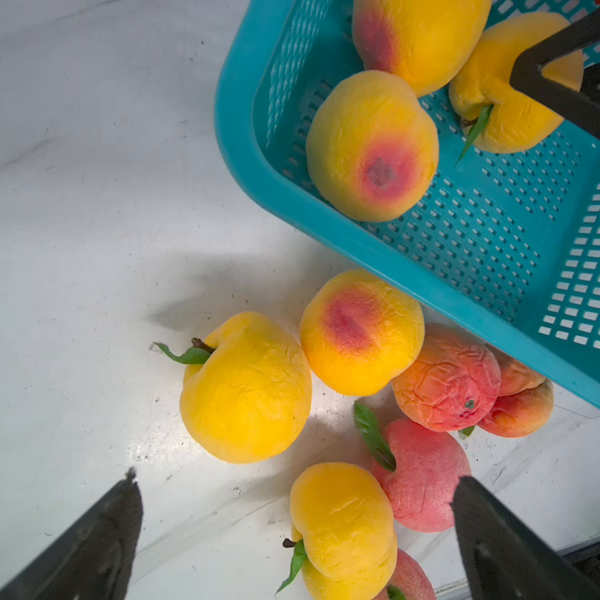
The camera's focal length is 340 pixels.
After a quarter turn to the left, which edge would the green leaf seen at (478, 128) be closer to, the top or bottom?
top

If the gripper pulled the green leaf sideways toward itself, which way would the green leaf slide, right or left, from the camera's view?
left

